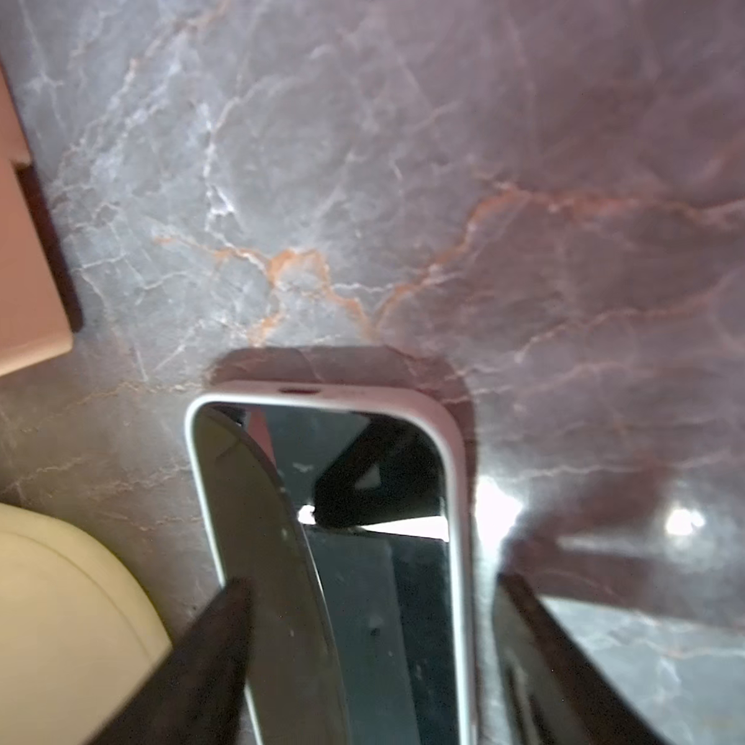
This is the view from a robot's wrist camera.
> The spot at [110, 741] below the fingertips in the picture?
yes
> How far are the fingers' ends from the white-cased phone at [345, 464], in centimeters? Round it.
3 centimeters
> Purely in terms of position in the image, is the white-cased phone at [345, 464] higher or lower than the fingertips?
higher
